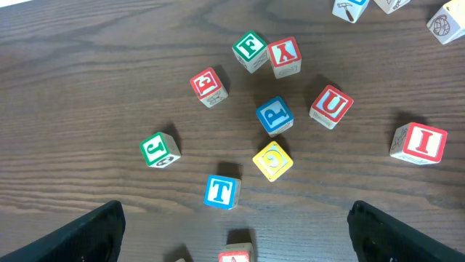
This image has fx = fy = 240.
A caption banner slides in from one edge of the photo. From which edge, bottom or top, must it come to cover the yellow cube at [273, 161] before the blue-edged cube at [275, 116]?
bottom
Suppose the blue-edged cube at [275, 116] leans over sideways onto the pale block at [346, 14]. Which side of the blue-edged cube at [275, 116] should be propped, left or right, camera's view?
right
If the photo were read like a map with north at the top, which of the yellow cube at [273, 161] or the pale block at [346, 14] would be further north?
the pale block
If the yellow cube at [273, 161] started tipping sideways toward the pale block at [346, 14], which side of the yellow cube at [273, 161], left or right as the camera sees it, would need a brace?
right
